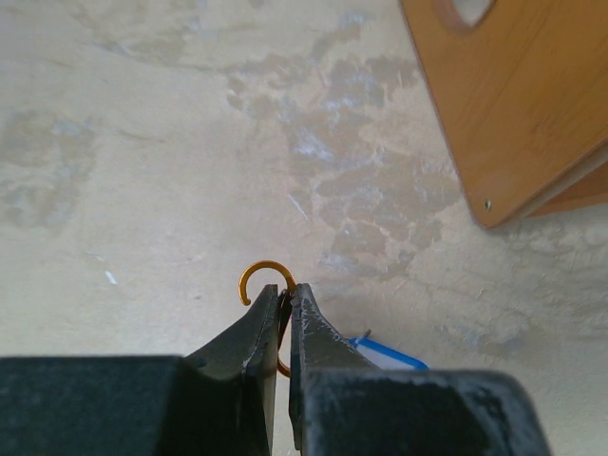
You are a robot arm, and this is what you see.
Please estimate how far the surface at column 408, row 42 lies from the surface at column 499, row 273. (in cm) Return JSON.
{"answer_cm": 15.8}
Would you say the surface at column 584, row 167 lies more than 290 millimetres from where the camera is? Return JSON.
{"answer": false}
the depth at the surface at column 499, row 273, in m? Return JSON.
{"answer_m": 0.193}
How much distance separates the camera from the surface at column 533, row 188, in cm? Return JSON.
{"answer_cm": 14.2}
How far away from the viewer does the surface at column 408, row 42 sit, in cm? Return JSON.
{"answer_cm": 24.1}
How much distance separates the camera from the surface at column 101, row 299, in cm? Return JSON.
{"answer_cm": 20.5}
